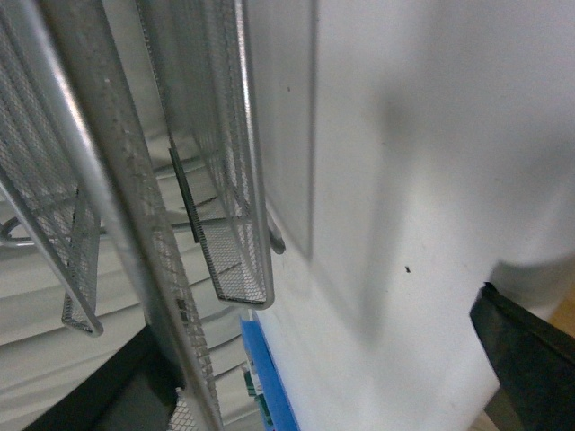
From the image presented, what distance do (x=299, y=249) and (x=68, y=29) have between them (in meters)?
0.21

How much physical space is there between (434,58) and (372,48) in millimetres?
29

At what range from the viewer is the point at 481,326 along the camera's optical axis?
3.77 inches

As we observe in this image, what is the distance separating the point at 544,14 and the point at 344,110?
0.08m

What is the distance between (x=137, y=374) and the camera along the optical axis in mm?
71

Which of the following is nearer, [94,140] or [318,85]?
[94,140]

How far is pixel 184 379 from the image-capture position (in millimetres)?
85

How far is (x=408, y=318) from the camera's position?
150mm

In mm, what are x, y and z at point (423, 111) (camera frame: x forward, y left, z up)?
(110, -42, 34)

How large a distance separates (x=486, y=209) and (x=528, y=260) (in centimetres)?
1.7

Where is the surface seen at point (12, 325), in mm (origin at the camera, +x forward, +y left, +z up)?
(546, 425, -163)

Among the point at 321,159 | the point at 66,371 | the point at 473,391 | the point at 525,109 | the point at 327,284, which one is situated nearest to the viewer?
the point at 525,109

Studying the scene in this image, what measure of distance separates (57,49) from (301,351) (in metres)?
0.33

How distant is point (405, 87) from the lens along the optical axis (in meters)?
0.11

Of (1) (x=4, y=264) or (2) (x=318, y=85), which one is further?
(1) (x=4, y=264)

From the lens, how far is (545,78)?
0.252ft

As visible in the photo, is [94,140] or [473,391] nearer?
[94,140]

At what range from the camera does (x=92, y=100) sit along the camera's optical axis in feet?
0.19

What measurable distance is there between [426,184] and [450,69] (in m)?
0.04

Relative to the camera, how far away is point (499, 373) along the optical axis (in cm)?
9.1

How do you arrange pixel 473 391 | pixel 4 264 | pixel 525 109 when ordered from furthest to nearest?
pixel 4 264 > pixel 473 391 > pixel 525 109

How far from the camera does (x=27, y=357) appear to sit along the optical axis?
58.4 centimetres

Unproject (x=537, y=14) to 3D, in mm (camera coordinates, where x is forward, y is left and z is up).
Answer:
(75, -52, 43)
